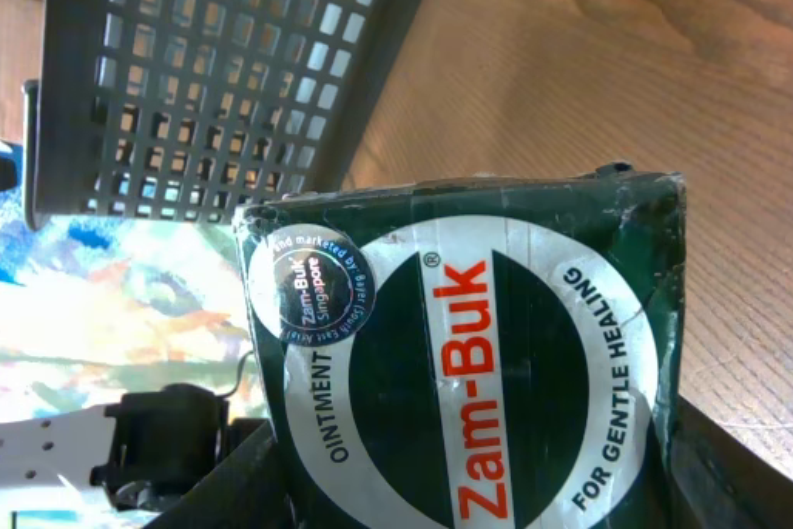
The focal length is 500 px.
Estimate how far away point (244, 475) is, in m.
0.071
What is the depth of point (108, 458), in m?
0.350
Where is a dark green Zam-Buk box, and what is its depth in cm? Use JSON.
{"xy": [466, 303], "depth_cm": 7.0}
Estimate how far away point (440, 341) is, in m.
0.071
